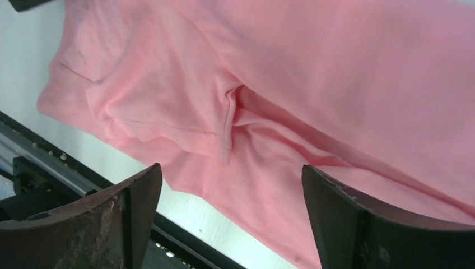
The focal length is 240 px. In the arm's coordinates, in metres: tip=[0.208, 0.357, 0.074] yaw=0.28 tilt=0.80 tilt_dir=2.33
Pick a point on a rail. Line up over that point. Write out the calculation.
Rail: at (51, 165)
Going straight down, the gripper lands at: (261, 149)
Offset right in the image ≈ -0.323 m
Offset up in the image ≈ -0.058 m
Image right, in the arm's axes = (cos(yaw), sin(yaw)) = (cos(0.28), sin(0.28)) = (0.961, 0.276)
Image up, in the arm's axes = (-sin(yaw), cos(yaw)) = (-0.276, 0.961)
Move = offset right × image right + offset up × image up = -0.323 × (0.961, 0.276) + (-0.058) × (-0.276, 0.961) = (-0.294, -0.145) m
Target = tip + move = (0.208, 0.357) + (-0.294, -0.145) = (-0.086, 0.212) m
Distance to move = √((-0.294)² + (-0.145)²) = 0.328 m
Lined up before the move (within 0.02 m)? 0.328 ≥ 0.02, so no
